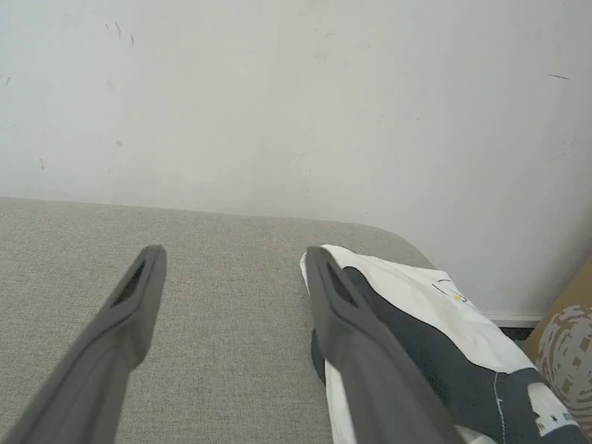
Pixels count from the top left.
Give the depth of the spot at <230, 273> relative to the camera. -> roughly 36.4 centimeters
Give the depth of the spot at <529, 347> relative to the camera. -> roughly 86.6 centimeters
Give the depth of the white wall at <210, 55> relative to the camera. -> roughly 48.4 centimeters
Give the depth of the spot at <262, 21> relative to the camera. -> roughly 47.3 centimeters
